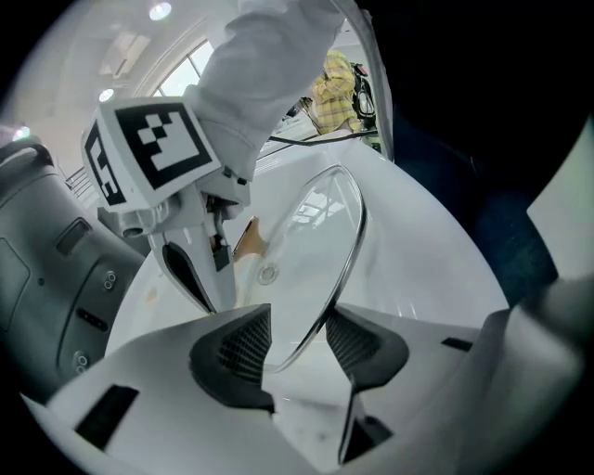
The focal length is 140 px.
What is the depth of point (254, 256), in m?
0.368
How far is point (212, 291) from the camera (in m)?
0.121
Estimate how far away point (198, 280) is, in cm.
11.9
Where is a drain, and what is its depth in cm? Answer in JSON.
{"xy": [269, 273], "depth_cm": 32.6}
